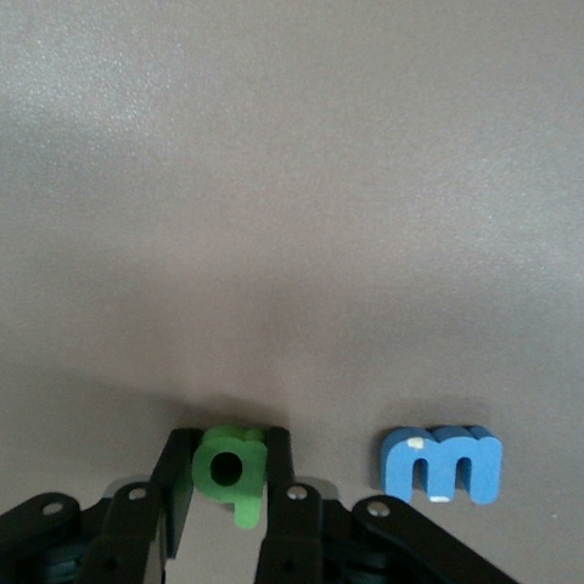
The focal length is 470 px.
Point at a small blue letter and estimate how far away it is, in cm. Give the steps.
Pixel: (471, 447)
Edge pixels: (382, 464), (500, 464)
Span in pixels = 500 - 382 = 118 px
True span ≈ 3.7 cm
Depth = focal length × true span / span in pixels = 470 × 3.7 / 118 = 14.7 cm
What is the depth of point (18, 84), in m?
0.136
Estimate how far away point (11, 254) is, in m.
0.145
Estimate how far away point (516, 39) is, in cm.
13.1
